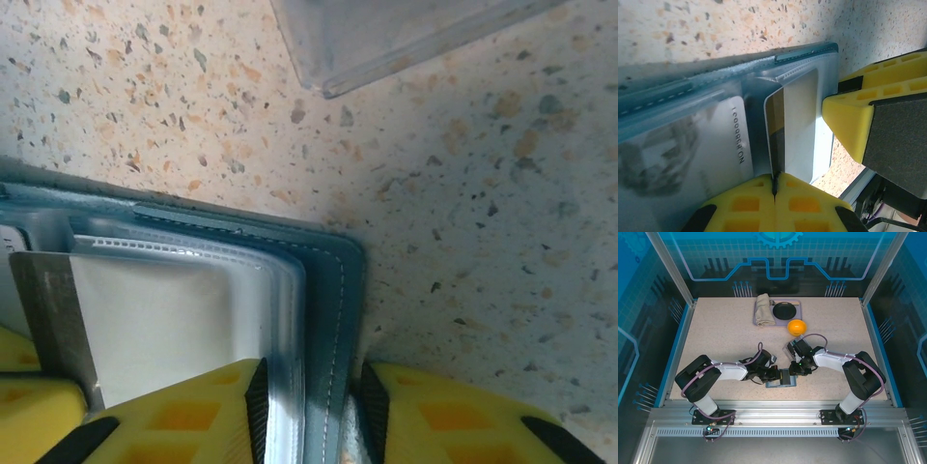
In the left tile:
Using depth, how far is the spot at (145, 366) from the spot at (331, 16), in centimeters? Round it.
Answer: My estimate is 10 centimeters.
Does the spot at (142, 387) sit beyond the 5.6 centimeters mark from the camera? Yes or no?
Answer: yes
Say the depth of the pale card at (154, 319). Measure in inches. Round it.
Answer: Estimated at 4 inches.
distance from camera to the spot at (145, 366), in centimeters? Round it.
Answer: Maybe 11 centimeters.
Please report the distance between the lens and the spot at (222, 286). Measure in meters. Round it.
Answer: Depth: 0.09 meters.
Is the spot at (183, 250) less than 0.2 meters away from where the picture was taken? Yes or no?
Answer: yes
